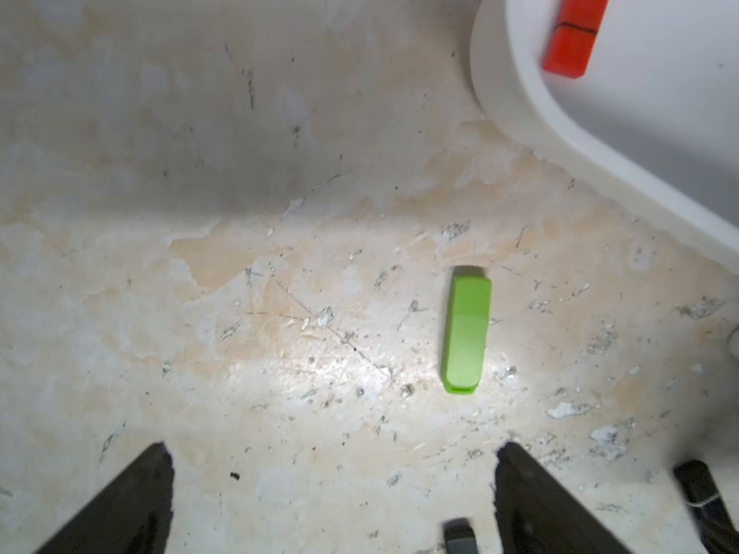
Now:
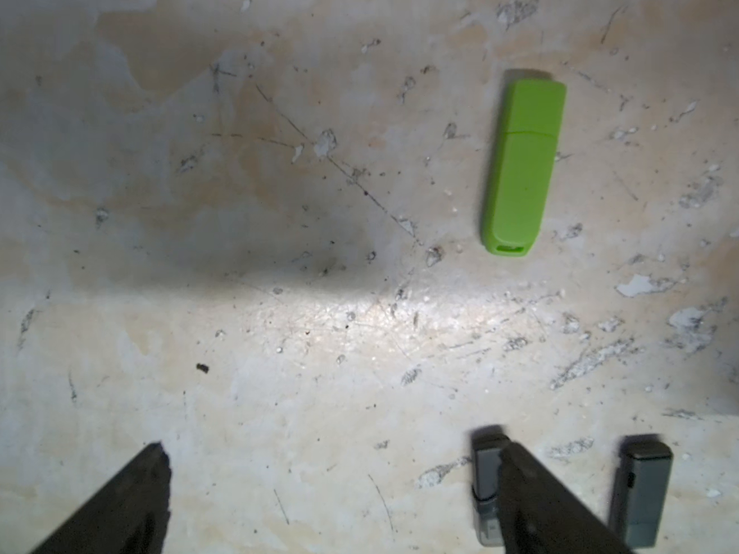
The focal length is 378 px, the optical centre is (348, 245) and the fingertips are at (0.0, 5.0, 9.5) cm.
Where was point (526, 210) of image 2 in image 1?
[472, 359]
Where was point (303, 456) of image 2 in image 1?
[311, 544]
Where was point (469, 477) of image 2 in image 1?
out of view
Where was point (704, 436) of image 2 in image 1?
[632, 525]
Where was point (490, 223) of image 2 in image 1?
[446, 369]
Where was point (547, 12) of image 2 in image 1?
[476, 229]
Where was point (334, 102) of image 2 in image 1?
[331, 290]
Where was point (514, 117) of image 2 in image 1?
[457, 297]
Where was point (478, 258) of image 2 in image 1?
[439, 393]
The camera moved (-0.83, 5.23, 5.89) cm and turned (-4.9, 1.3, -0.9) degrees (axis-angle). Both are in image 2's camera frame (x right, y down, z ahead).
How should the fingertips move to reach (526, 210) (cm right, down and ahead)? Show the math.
Same point in image 1: (472, 359)
Lens distortion: small, but non-square pixels can throw off triangulation
Depth ≈ 13.7 cm
Right of the camera = (x - centre x) × depth / focal length = (526 - 348) × 13.7 / 378 = 6.5 cm
Down from the camera = (y - centre y) × depth / focal length = (210 - 245) × 13.7 / 378 = -1.3 cm
Offset = (right, down, depth) - fingertips = (6.5, -1.3, 13.7) - (0.0, 5.0, 9.5) = (6.5, -6.3, 4.2) cm
Between the fingers? no
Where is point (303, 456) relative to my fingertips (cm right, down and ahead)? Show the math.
Same point in image 1: (311, 544)
Lens distortion: small, but non-square pixels can throw off triangulation
Depth ≈ 17.0 cm
Right of the camera ≈ -2.0 cm
Down from the camera ≈ 8.9 cm
Offset = (right, down, depth) - fingertips = (-2.0, 8.9, 17.0) - (0.0, 5.0, 9.5) = (-2.0, 3.9, 7.5) cm
Between the fingers? no
